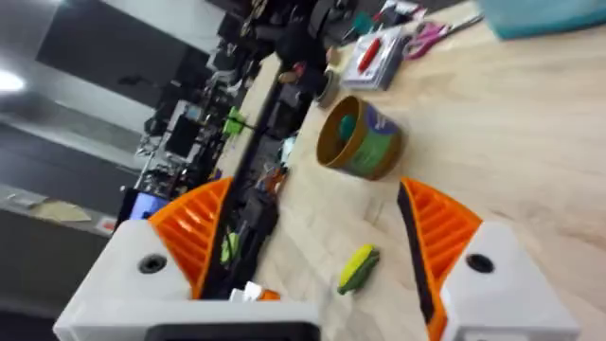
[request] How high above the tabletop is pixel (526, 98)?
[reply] 0.000 metres.
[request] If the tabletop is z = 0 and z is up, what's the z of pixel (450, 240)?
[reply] 0.224 metres.
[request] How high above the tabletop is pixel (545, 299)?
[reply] 0.216 metres.
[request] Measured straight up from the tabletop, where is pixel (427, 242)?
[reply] 0.231 metres.
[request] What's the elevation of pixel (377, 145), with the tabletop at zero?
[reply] 0.053 metres.
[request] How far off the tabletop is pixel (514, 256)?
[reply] 0.213 metres.
